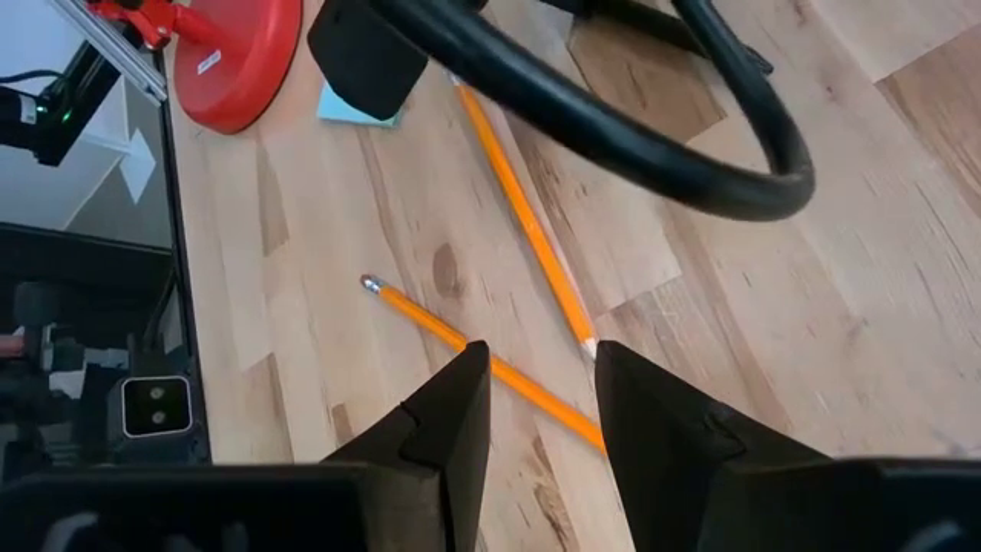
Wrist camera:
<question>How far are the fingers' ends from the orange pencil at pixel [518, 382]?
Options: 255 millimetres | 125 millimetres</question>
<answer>125 millimetres</answer>
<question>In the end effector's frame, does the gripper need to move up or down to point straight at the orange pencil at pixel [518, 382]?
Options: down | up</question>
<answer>down</answer>
